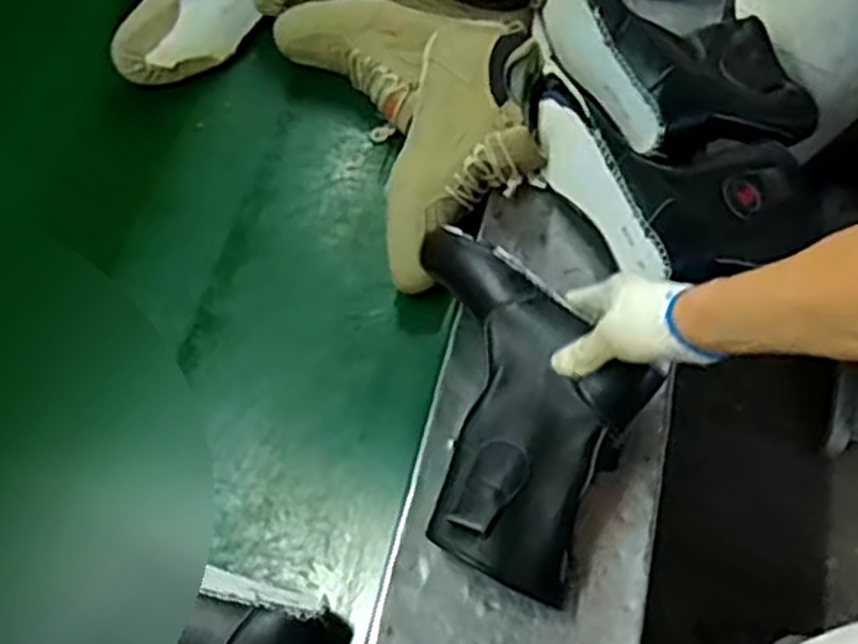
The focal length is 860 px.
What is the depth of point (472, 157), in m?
0.870
